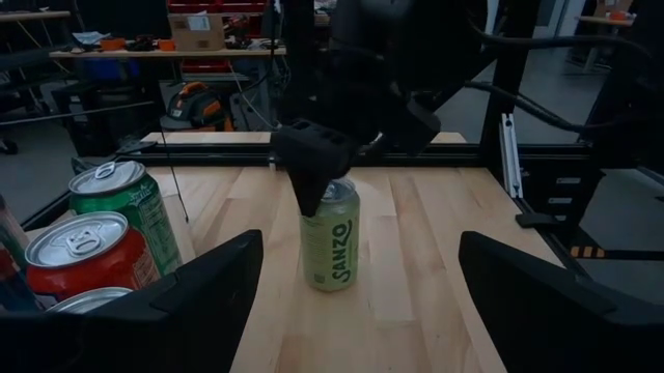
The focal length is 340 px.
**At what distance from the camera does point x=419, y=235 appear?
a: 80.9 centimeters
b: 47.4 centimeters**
b

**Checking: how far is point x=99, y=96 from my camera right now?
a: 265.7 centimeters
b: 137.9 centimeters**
a

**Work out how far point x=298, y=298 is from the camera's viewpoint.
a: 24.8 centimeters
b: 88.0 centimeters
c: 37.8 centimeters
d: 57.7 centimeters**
c

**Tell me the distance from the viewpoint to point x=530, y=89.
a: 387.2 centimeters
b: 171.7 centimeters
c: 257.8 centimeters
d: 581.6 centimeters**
a

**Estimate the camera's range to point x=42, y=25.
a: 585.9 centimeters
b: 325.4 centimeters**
b

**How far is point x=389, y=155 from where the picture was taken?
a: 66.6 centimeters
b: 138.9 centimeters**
a

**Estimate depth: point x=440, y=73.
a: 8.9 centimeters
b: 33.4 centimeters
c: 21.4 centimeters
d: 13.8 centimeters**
c

